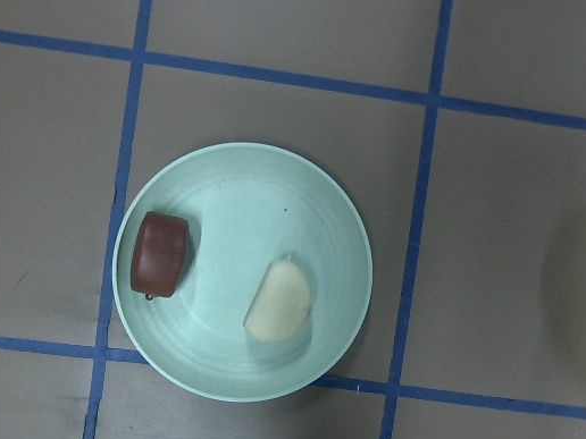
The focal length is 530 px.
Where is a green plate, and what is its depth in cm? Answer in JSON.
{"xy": [257, 204], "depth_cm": 42.6}
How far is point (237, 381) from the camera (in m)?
0.420
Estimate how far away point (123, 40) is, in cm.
42.1
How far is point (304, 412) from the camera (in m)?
0.436
